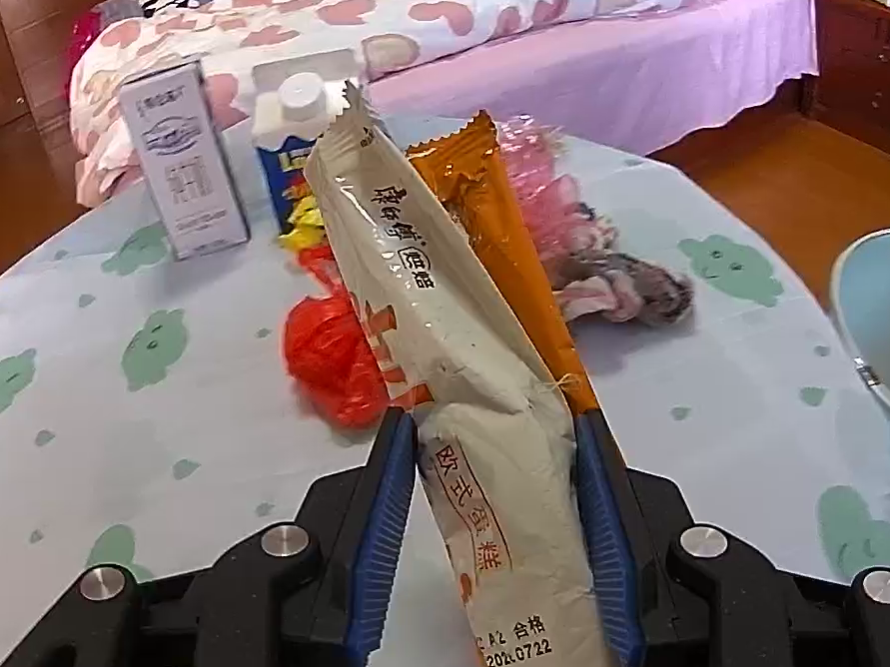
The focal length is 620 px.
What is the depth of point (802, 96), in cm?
182.6
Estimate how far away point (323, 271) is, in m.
0.303
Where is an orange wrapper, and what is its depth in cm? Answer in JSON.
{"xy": [491, 209], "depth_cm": 13.8}
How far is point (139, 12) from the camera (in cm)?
143.0
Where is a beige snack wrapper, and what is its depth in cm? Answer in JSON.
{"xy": [437, 357], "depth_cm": 11.3}
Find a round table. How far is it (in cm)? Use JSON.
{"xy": [91, 417], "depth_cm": 27.9}
